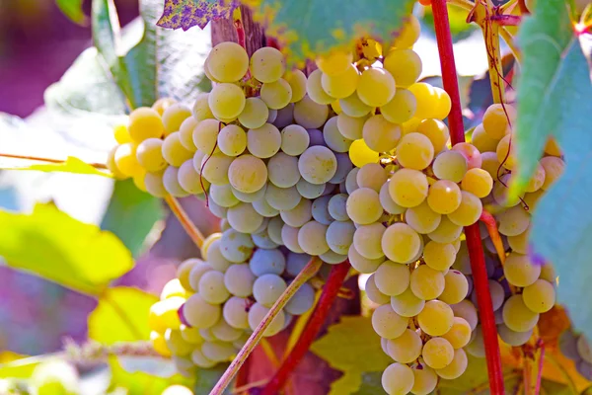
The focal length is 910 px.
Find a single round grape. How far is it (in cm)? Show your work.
Location: (228, 61)
Opposite edges: (208, 68), (248, 55)
Apparent span = √((248 − 208)² + (68 − 55)²) = 42 px
Real span ≈ 1.4 cm
Distance from the camera = focal length × real span ÷ apparent span = 910 × 1.4 ÷ 42 = 30.3 cm
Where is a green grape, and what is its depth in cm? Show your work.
Location: (408, 188)
Opposite edges: (389, 190), (427, 185)
Apparent span = √((427 − 389)² + (190 − 185)²) = 38 px
Real span ≈ 1.3 cm
Distance from the camera = focal length × real span ÷ apparent span = 910 × 1.3 ÷ 38 = 31.1 cm
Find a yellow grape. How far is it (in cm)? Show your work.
Location: (401, 243)
Opposite edges: (389, 226), (411, 258)
Apparent span = √((411 − 389)² + (258 − 226)²) = 39 px
Real span ≈ 1.3 cm
Distance from the camera = focal length × real span ÷ apparent span = 910 × 1.3 ÷ 39 = 30.3 cm
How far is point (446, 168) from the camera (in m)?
0.305
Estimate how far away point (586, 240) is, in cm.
26.2
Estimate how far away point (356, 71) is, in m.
0.301
